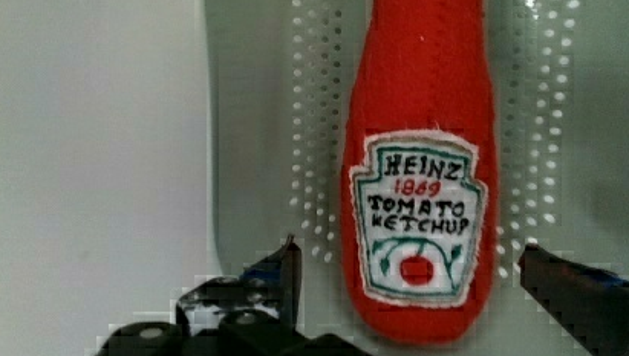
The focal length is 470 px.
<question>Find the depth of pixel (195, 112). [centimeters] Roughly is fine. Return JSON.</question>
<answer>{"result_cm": 22}</answer>
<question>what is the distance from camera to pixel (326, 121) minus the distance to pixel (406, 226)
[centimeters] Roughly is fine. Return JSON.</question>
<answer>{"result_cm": 3}</answer>
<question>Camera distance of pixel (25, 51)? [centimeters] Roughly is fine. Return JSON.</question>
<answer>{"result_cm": 21}</answer>
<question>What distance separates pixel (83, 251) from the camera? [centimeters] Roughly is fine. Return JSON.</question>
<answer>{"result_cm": 21}</answer>
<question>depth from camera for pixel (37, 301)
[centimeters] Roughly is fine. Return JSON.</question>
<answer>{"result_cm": 20}</answer>
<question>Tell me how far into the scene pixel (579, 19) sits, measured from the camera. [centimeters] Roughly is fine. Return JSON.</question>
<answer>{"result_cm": 20}</answer>
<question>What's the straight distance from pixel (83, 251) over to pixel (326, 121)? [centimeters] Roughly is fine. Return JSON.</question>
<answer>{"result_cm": 12}</answer>
